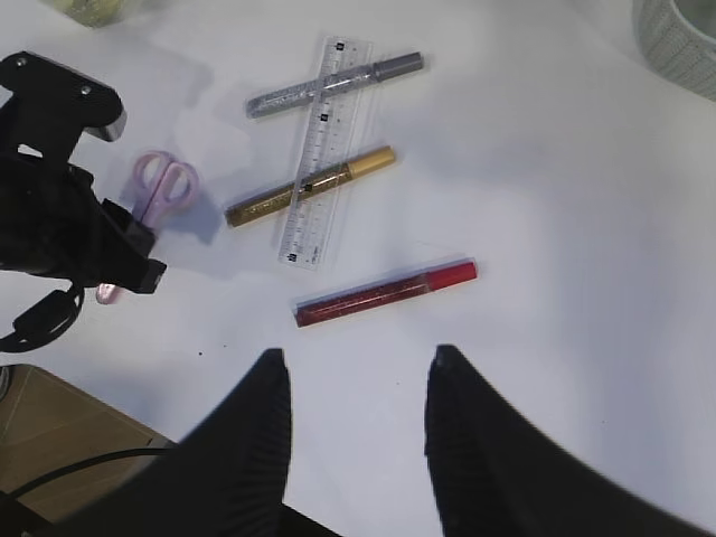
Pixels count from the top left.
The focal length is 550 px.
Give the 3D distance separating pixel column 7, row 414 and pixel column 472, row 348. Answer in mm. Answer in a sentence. Going straight from pixel column 7, row 414 to pixel column 472, row 348 covers 1328 millimeters.
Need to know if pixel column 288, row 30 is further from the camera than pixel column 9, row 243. Yes.
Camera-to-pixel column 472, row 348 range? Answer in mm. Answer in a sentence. Pixel column 472, row 348 lies at roughly 375 millimeters from the camera.
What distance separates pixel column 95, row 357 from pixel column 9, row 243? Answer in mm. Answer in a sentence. The actual distance between pixel column 95, row 357 and pixel column 9, row 243 is close to 199 millimeters.
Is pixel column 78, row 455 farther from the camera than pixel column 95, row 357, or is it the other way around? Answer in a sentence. Of pixel column 78, row 455 and pixel column 95, row 357, the one with the larger depth is pixel column 78, row 455.
